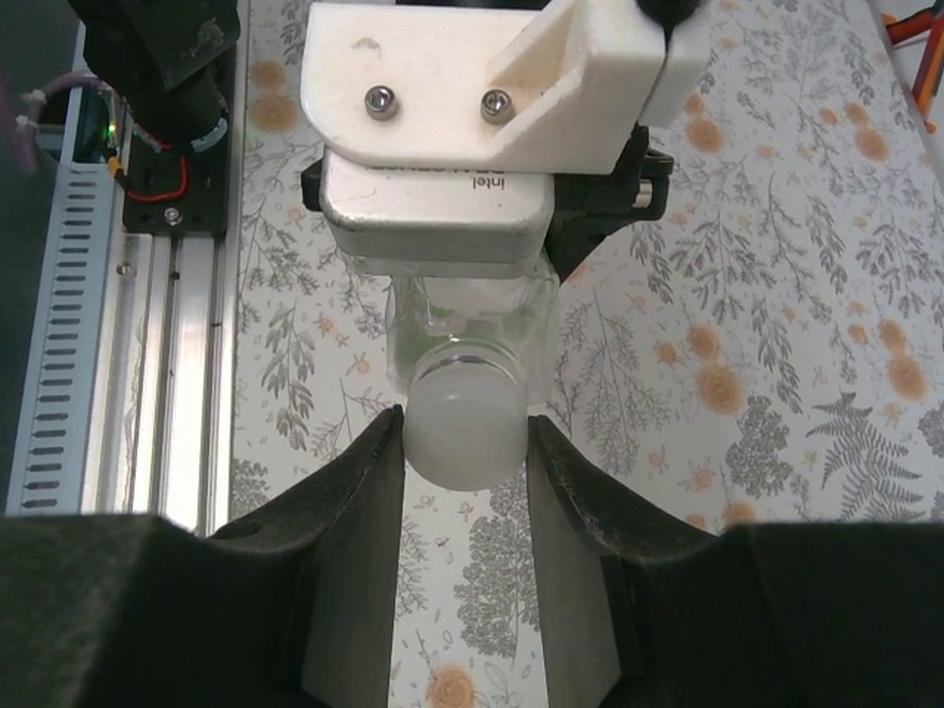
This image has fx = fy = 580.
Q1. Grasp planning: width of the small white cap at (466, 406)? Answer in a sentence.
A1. The small white cap at (466, 406) measures 3.0 centimetres across.

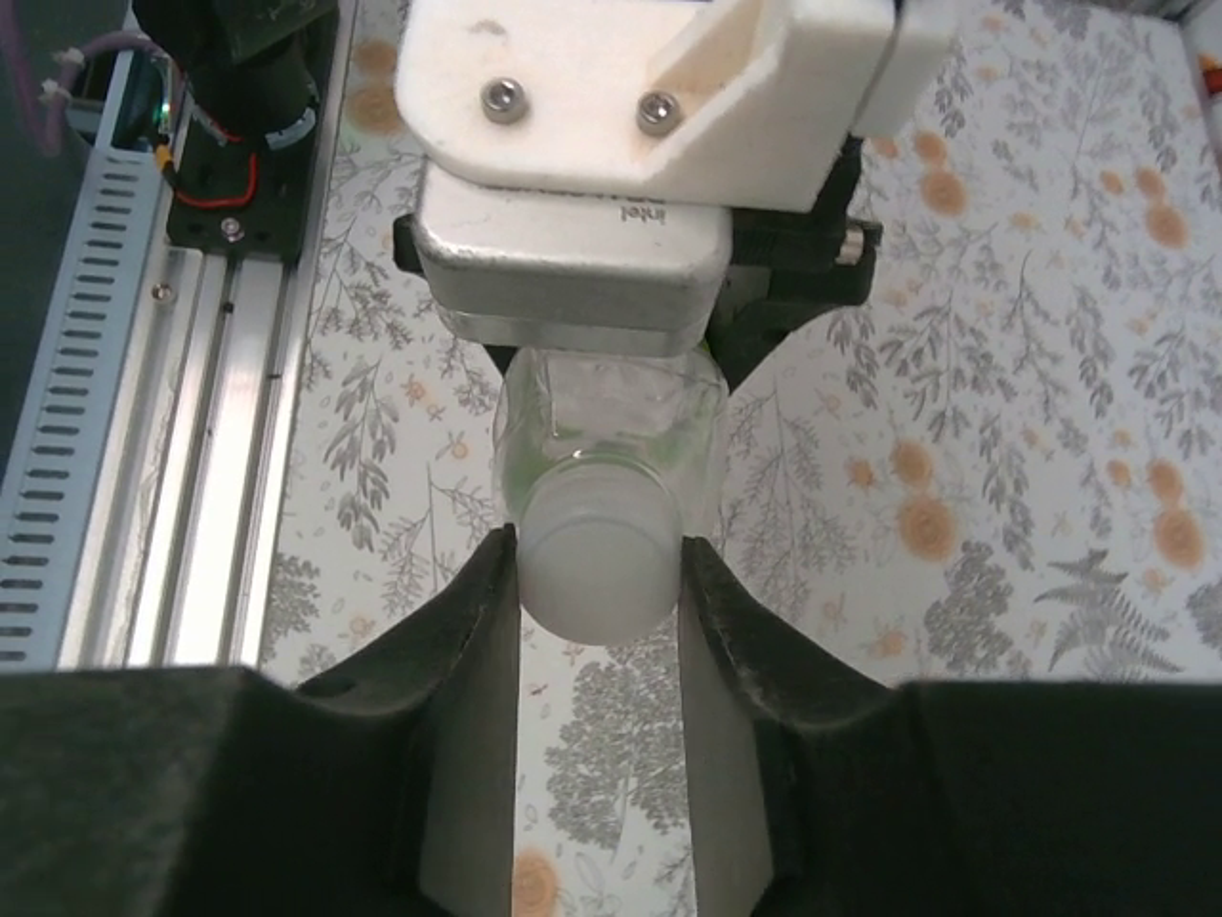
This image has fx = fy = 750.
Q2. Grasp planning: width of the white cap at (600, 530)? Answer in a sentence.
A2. The white cap at (600, 530) measures 3.0 centimetres across.

